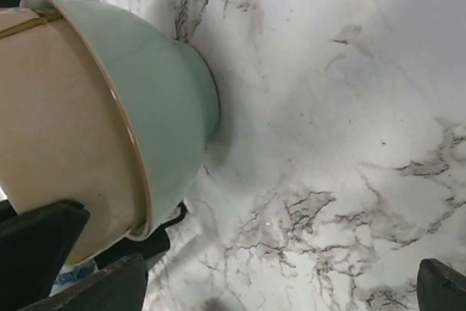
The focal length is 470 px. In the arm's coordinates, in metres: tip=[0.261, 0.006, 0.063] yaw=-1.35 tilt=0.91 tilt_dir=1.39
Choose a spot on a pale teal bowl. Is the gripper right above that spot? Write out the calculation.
Pale teal bowl: at (159, 79)
Spot straight below the gripper: (387, 210)
Offset right in the picture ≈ -0.094 m
Offset up in the picture ≈ 0.038 m
Picture right, in the arm's axes = (cos(yaw), sin(yaw)) = (cos(-1.35), sin(-1.35)) = (0.219, -0.976)
Picture up, in the arm's axes = (-sin(yaw), cos(yaw)) = (0.976, 0.219)
Move = offset right × picture right + offset up × picture up = -0.094 × (0.219, -0.976) + 0.038 × (0.976, 0.219) = (0.017, 0.100) m
Target = tip + move = (0.261, 0.006) + (0.017, 0.100) = (0.278, 0.106) m
Distance to move = √(0.017² + 0.100²) = 0.101 m
Lined up (within 0.02 m)? 0.101 ≥ 0.02, so no
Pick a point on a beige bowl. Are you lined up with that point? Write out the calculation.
Beige bowl: at (46, 119)
Spot straight below the gripper: (387, 210)
Offset right in the picture ≈ -0.086 m
Offset up in the picture ≈ 0.036 m
Picture right, in the arm's axes = (cos(yaw), sin(yaw)) = (cos(-1.35), sin(-1.35)) = (0.219, -0.976)
Picture up, in the arm's axes = (-sin(yaw), cos(yaw)) = (0.976, 0.219)
Move = offset right × picture right + offset up × picture up = -0.086 × (0.219, -0.976) + 0.036 × (0.976, 0.219) = (0.016, 0.092) m
Target = tip + move = (0.261, 0.006) + (0.016, 0.092) = (0.277, 0.098) m
Distance to move = √(0.016² + 0.092²) = 0.093 m
Lined up (within 0.02 m)? 0.093 ≥ 0.02, so no
